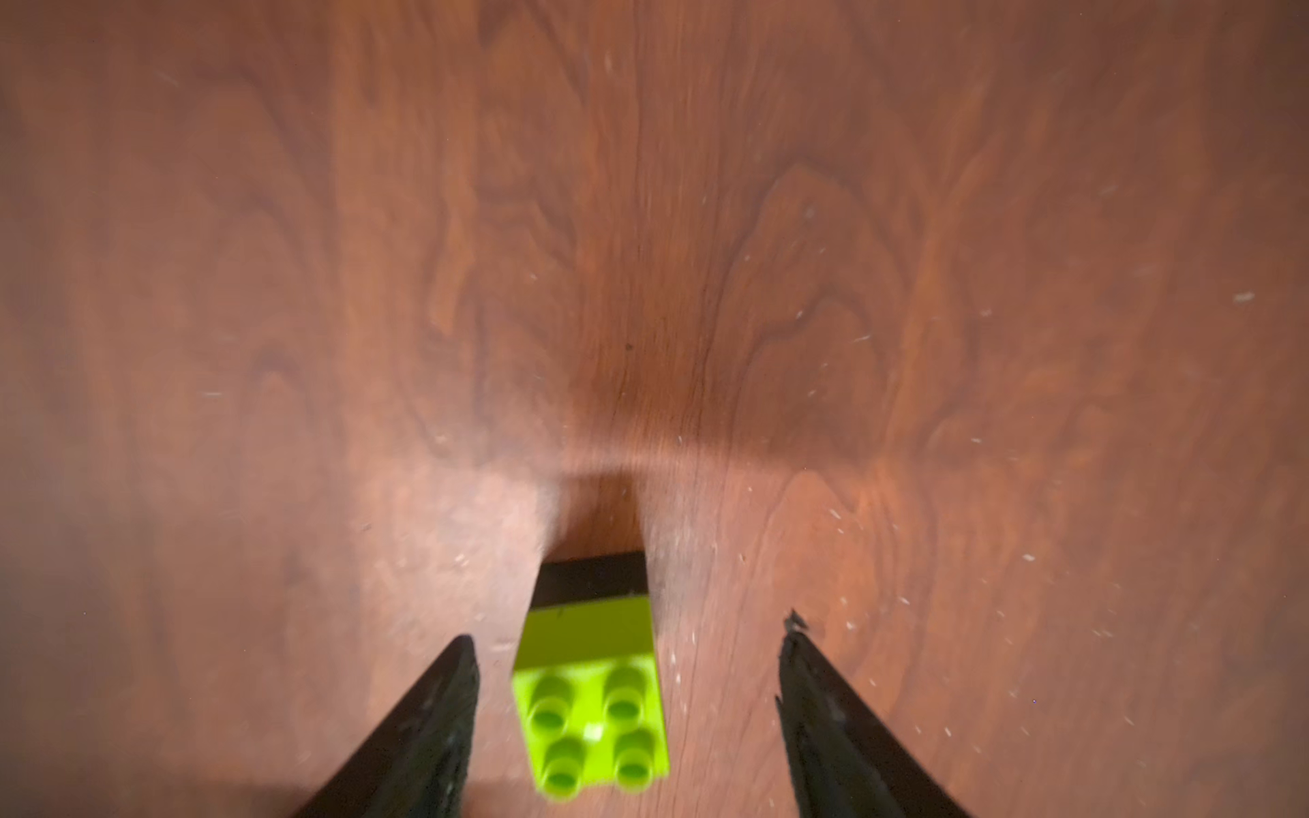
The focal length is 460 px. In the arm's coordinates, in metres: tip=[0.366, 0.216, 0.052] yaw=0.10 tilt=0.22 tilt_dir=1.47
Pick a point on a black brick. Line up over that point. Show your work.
Black brick: pixel (590, 579)
Where the gripper would land: (643, 646)
Offset right in the image ≈ -0.013 m
Offset up in the image ≈ -0.001 m
Image right, in the arm's axes = (cos(yaw), sin(yaw)) = (cos(0.10), sin(0.10)) = (0.995, 0.100)
Image up, in the arm's axes = (-sin(yaw), cos(yaw)) = (-0.100, 0.995)
Move = offset right × image right + offset up × image up = -0.013 × (0.995, 0.100) + (-0.001) × (-0.100, 0.995) = (-0.013, -0.002) m
New position = tip + move = (0.366, 0.216) + (-0.013, -0.002) = (0.353, 0.214) m
Distance to move = √((-0.013)² + (-0.002)²) = 0.013 m
Lined up before the move (within 0.02 m)? 0.013 < 0.02, so yes
